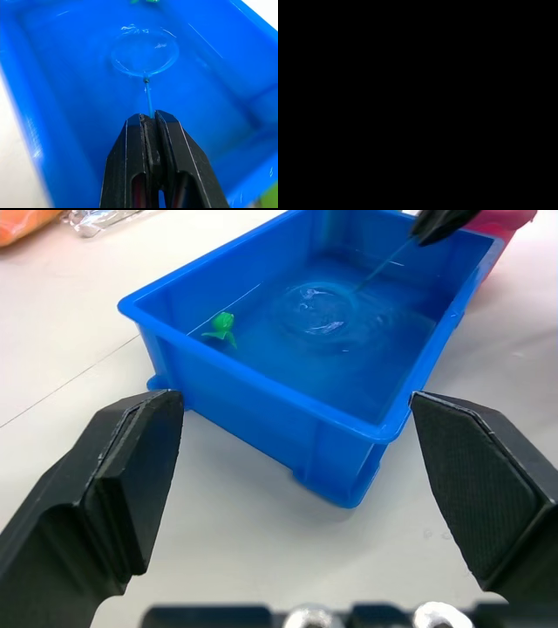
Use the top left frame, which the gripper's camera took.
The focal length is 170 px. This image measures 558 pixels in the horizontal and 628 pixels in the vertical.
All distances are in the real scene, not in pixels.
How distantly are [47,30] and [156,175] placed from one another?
201 millimetres

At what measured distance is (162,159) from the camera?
6.4cm

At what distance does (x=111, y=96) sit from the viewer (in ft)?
0.53

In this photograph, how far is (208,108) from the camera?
164 mm

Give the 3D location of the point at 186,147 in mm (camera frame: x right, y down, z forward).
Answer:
(17, 16, 62)

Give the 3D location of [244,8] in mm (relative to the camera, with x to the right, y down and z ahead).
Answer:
(97, -87, 154)

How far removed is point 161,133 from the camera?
7.0 cm

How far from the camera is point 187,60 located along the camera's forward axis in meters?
0.18

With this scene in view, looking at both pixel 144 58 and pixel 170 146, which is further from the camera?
pixel 144 58

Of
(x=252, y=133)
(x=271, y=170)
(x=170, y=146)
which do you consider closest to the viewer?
(x=170, y=146)

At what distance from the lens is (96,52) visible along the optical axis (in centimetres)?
18.1

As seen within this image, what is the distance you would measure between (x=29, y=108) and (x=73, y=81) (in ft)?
0.21

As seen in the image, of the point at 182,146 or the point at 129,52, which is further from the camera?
the point at 129,52

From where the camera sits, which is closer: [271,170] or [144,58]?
[271,170]

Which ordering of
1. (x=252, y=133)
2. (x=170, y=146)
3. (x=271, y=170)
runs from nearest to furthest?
(x=170, y=146) → (x=271, y=170) → (x=252, y=133)

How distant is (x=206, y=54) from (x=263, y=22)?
0.06 meters

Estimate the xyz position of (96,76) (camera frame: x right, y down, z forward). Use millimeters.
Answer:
(-43, -26, 171)

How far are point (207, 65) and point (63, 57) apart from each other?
15.3cm

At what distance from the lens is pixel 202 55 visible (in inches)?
7.28

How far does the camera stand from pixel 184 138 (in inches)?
2.57

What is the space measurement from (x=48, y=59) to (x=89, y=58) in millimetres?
42

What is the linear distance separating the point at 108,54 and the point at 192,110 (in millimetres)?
103

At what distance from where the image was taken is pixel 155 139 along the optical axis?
7.0 cm
